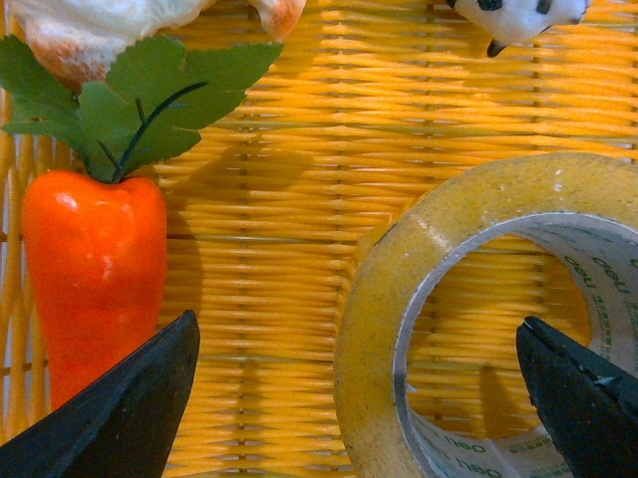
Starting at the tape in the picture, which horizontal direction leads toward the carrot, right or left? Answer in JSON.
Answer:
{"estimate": "left"}
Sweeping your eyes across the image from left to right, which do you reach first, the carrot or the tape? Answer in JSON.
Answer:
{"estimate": "the carrot"}
